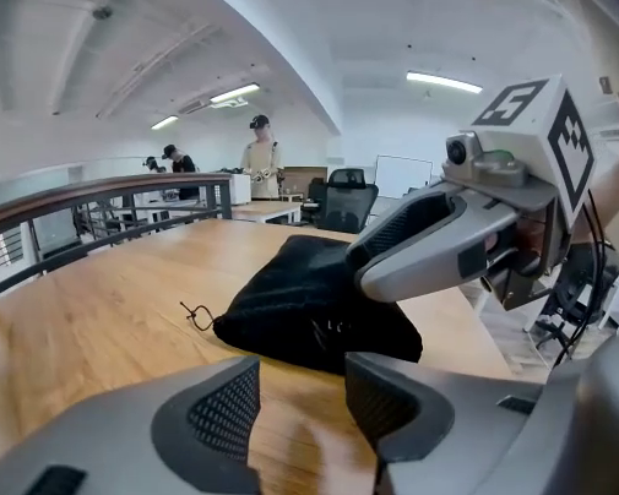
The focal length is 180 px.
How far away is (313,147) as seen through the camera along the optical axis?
4276 millimetres

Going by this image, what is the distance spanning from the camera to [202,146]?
4.511 meters

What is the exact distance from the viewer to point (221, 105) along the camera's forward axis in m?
3.395

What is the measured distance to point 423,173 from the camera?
11.804 ft

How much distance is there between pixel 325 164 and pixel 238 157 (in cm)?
230.7

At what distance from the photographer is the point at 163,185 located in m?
0.689

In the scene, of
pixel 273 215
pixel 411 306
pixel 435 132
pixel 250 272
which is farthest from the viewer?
pixel 435 132

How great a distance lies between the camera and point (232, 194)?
1492mm

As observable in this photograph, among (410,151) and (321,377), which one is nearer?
(321,377)

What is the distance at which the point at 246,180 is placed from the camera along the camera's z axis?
161.5cm

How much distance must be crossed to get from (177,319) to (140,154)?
6.613 m

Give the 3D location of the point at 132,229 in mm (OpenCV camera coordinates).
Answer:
(-742, -93, 598)

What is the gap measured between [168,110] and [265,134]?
3984 millimetres

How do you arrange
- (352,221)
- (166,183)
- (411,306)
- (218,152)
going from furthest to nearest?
(218,152), (352,221), (166,183), (411,306)

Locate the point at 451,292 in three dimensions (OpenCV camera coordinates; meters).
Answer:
(0.294, 0.086, 0.326)

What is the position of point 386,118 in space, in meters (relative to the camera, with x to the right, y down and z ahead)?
(1.713, -2.868, 3.572)

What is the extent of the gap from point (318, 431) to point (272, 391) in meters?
0.052

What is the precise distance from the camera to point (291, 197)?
4.293 metres

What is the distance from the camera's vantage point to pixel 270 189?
2.116 m

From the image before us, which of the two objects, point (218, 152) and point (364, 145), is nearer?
point (364, 145)

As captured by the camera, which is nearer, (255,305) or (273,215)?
(255,305)

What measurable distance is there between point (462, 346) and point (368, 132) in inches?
182.19

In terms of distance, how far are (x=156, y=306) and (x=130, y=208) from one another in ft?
7.858
